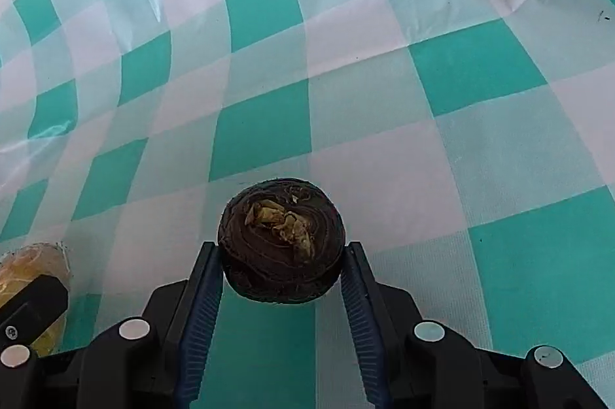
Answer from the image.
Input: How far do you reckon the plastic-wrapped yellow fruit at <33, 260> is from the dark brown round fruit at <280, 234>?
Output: Around 12.7cm
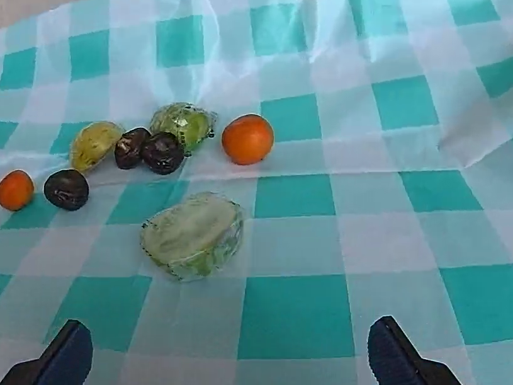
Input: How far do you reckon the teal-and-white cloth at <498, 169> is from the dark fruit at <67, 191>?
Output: Around 35.7cm
